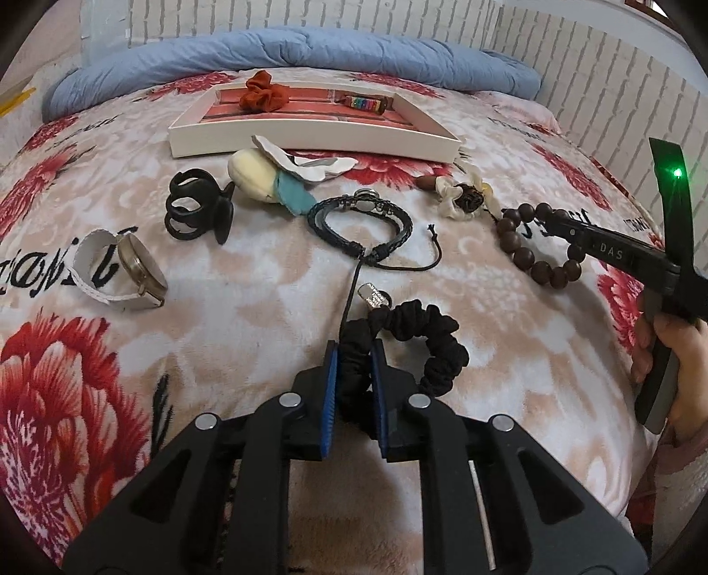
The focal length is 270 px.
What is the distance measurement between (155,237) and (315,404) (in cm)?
16.7

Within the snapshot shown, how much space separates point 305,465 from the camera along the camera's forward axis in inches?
3.47

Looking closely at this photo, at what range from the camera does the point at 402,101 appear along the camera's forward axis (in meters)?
0.40

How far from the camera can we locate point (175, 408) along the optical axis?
94mm

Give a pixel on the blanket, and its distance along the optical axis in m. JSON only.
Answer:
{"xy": [248, 283], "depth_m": 0.148}

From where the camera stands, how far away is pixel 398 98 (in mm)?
408

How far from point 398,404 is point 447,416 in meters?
0.02

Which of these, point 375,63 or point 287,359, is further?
point 375,63

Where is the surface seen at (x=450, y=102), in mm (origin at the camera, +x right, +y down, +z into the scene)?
(267, -496, 603)

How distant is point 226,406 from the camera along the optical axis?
0.10 meters

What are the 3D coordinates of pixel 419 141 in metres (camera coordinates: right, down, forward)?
(0.073, -0.157, 0.271)

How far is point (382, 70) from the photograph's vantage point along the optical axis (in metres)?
0.70

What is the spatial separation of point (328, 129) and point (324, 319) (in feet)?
0.65

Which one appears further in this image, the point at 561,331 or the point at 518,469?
the point at 561,331

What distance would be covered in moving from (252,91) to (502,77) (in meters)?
0.98

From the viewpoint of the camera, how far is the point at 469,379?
0.411 feet

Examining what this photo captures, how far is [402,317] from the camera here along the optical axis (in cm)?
12.6

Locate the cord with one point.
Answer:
(350, 292)

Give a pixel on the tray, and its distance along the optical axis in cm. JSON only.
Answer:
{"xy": [310, 146], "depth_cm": 25.4}
